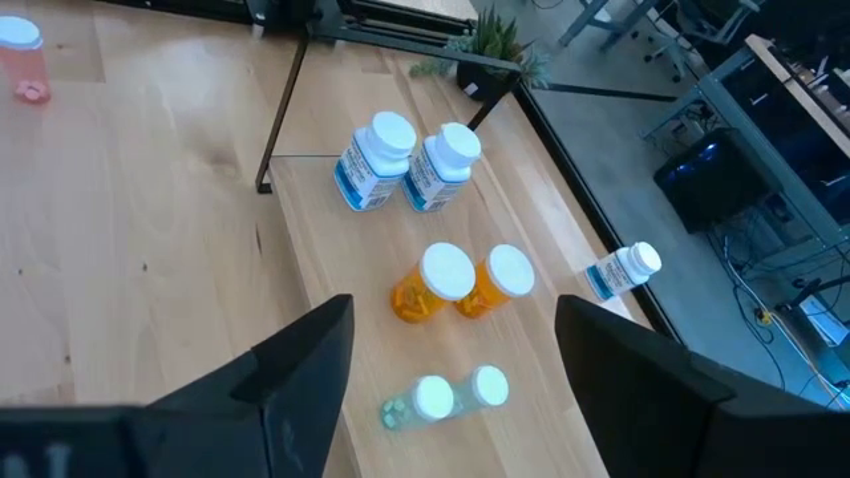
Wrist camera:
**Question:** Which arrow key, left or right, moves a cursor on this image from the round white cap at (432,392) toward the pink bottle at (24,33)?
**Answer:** left

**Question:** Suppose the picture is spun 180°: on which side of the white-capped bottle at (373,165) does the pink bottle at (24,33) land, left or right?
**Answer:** right

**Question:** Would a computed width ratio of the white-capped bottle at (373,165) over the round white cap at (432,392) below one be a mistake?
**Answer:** yes

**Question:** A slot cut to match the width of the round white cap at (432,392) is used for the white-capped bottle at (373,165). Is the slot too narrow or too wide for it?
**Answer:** too narrow

